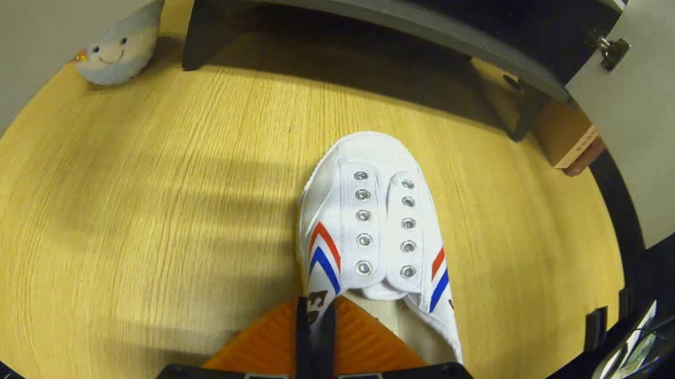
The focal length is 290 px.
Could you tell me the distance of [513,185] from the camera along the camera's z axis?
23.9cm

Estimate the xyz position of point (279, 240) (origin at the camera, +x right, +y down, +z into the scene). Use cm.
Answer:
(-3.3, 3.4, 15.7)

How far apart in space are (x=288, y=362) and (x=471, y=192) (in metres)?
0.20

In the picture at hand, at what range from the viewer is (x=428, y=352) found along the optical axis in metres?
0.12

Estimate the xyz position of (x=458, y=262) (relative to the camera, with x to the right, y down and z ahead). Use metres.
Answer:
(0.086, 0.059, 0.181)

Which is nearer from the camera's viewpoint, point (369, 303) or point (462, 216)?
point (369, 303)

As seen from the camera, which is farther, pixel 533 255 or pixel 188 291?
pixel 533 255

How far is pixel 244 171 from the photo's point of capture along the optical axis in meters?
0.17

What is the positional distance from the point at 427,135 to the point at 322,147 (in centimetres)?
9.9

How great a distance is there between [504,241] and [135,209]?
0.885ft

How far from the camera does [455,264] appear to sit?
17.9cm

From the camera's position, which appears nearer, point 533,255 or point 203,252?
point 203,252

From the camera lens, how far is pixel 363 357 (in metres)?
0.08

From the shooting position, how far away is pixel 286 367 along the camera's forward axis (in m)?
0.07

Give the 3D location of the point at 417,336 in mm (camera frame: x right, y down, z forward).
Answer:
(42, 86, 124)

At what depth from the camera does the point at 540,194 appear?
0.25 m

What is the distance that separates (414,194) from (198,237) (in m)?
0.12

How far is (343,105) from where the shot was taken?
222 millimetres

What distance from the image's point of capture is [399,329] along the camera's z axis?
0.13 meters

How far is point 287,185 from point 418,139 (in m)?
0.12
